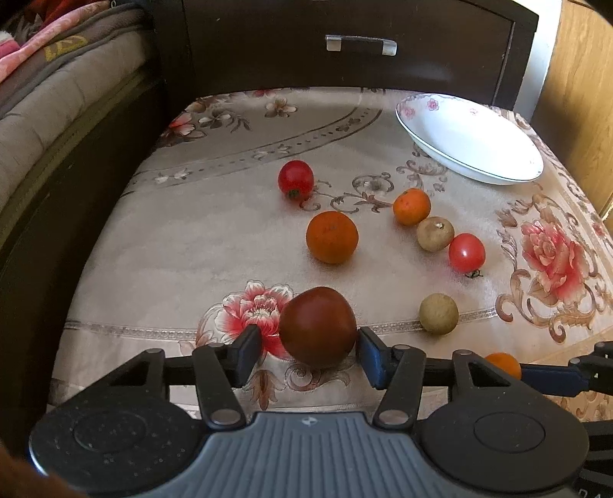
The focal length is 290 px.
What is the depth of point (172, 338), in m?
0.163
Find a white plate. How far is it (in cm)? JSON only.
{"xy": [469, 139], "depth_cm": 29.2}
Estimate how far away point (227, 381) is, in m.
0.077
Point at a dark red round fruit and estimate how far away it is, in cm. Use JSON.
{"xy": [318, 329], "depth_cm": 13.4}
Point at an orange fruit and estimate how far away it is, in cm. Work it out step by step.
Position in the image: (330, 232)
Edge pixels: (323, 261), (340, 212)
Size in pixels = sqrt((340 - 323)**2 + (261 - 212)**2) = 52 px
True size ~ 3.5 cm
Distance from the camera = focal length * true size / size in pixels = 290 * 3.5 / 52 = 19.5 cm
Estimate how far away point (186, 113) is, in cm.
32.8
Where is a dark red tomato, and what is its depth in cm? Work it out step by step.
Position in the image: (297, 182)
Edge pixels: (278, 180), (313, 180)
Size in pixels = 313 - 278 = 35 px
True size ~ 2.9 cm
Distance from the camera = focal length * true size / size in pixels = 290 * 2.9 / 35 = 24.0 cm
